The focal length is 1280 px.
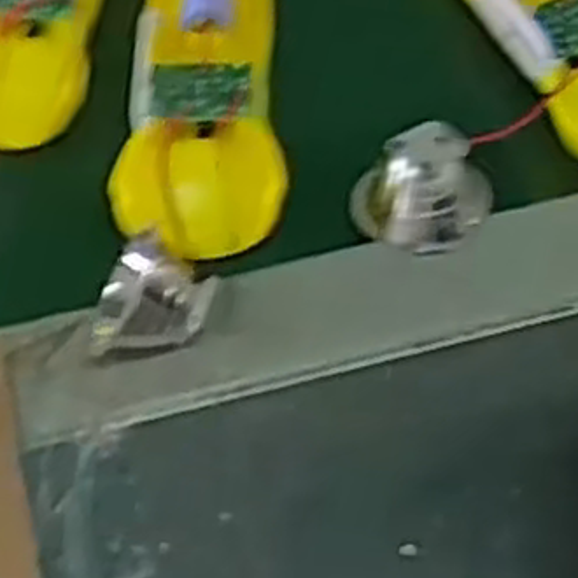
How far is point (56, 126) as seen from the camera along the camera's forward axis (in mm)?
424

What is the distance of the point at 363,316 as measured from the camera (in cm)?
40.0

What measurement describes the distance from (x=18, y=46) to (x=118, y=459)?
0.482ft

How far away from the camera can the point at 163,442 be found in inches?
14.80

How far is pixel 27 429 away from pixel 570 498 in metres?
0.157

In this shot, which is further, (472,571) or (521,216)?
(521,216)

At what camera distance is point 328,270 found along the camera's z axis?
411mm

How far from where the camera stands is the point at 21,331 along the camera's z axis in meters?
0.393

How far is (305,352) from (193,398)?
0.038 meters

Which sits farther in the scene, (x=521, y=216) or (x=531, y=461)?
(x=521, y=216)

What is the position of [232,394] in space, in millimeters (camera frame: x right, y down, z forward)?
(-17, 32, 384)

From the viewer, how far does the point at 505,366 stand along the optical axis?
1.238ft

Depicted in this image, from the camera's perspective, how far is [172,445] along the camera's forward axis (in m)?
0.376

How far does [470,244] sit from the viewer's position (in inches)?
15.95

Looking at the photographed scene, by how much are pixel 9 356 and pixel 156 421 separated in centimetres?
4.9

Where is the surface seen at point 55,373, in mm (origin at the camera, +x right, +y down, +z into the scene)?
(-70, 26, 384)

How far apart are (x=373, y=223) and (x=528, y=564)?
0.393 feet

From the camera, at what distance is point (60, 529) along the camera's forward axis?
0.361 m

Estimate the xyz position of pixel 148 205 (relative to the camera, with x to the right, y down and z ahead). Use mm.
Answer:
(-43, -25, 392)

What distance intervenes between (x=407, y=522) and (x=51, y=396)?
111 millimetres
